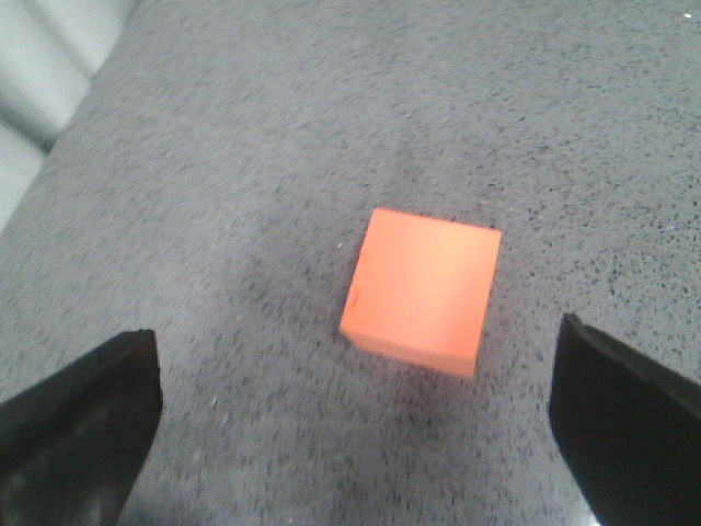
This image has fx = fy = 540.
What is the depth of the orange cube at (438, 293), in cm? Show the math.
True span ~ 6.1 cm
Edge pixels: (353, 276), (486, 304)
Span in the image = sqrt((486 - 353)**2 + (304 - 276)**2) = 136 px
Distance = focal length * true span / span in the image = 540 * 6.1 / 136 = 24.2 cm
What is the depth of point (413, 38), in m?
0.368
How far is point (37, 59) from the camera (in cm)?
36.5
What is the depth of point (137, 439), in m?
0.088
